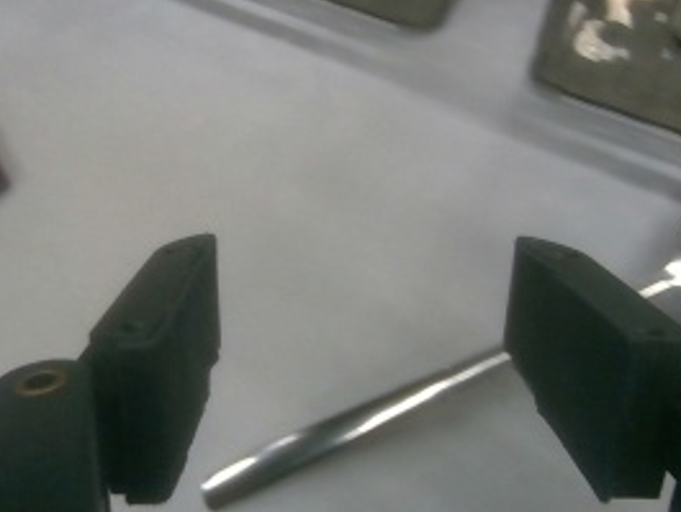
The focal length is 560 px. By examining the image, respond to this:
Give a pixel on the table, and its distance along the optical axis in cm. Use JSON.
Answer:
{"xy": [322, 186], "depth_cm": 18.2}

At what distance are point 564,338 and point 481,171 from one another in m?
0.105

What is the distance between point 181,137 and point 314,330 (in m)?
0.086

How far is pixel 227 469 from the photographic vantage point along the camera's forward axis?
0.479 ft

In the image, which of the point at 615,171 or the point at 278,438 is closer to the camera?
the point at 278,438

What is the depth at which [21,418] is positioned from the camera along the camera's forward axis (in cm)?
5.9

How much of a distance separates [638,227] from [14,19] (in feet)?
0.827

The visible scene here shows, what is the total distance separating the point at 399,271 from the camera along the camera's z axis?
0.168m

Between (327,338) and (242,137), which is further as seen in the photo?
(242,137)

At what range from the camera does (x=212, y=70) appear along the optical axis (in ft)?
0.678

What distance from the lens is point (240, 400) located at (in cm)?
15.4

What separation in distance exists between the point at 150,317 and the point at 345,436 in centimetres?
9.0

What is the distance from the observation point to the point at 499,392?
151mm

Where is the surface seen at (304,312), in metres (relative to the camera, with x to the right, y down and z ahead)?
(-0.011, 0.016, 0.164)

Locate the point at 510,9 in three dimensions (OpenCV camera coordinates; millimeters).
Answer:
(64, -93, 211)

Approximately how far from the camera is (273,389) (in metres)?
0.155

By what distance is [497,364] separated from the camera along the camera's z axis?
155 millimetres

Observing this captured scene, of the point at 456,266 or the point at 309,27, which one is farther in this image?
the point at 309,27

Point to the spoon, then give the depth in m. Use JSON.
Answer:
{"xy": [407, 400], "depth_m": 0.151}
